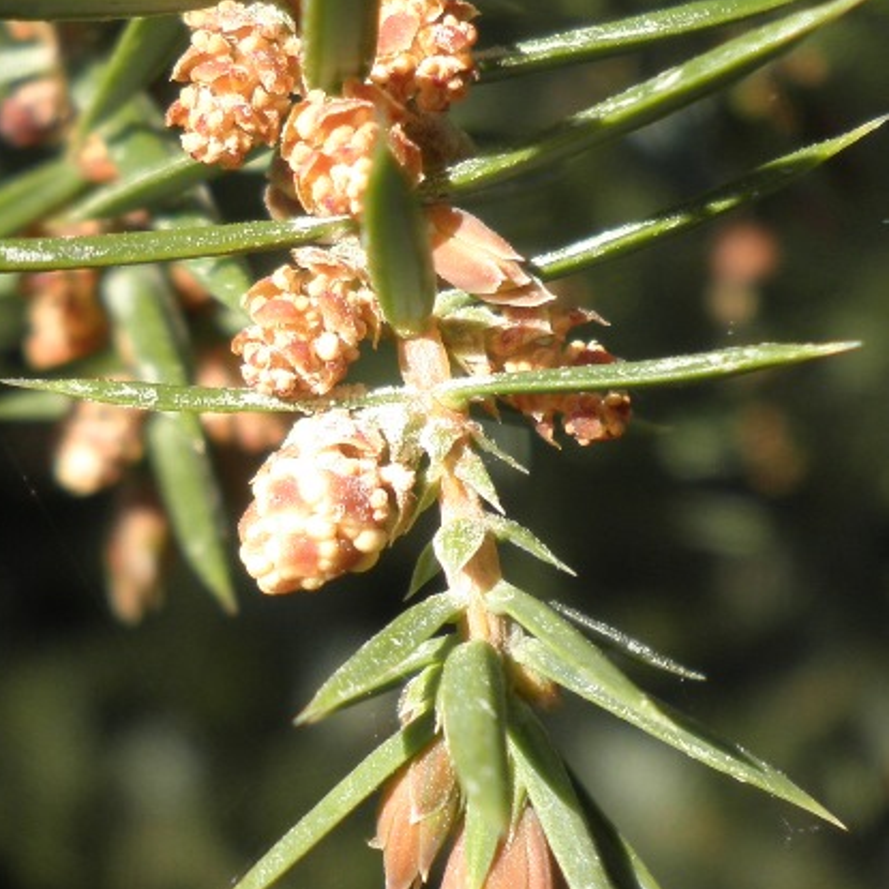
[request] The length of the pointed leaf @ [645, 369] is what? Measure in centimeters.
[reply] 1.1 cm
